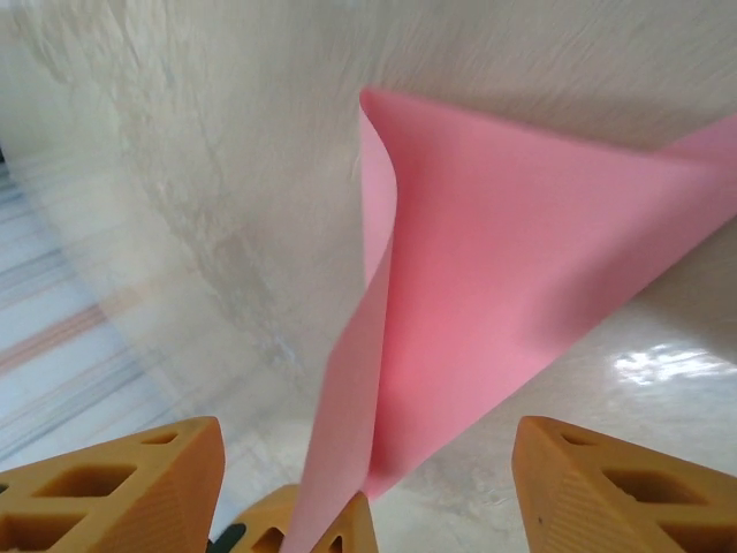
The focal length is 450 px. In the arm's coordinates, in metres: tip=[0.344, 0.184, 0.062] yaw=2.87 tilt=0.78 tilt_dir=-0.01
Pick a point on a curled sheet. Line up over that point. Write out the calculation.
Curled sheet: at (510, 233)
Spot straight below the gripper: (488, 326)
Offset right in the picture ~ 0.000 m
Offset up in the picture ~ 0.028 m
Picture right, in the arm's axes = (cos(yaw), sin(yaw)) = (cos(2.87), sin(2.87)) = (-0.963, 0.268)
Picture up, in the arm's axes = (-sin(yaw), cos(yaw)) = (-0.268, -0.963)
Move = offset right * picture right + offset up * picture up = 0.000 * (-0.963, 0.268) + 0.028 * (-0.268, -0.963) = (-0.008, -0.027) m
Goal = tip + move = (0.344, 0.184) + (-0.008, -0.027) = (0.336, 0.157) m
Distance to move = sqrt((-0.008)**2 + (-0.027)**2) = 0.028 m
Lined up to begin with (within 0.02 m)? 0.028 >= 0.02, so no
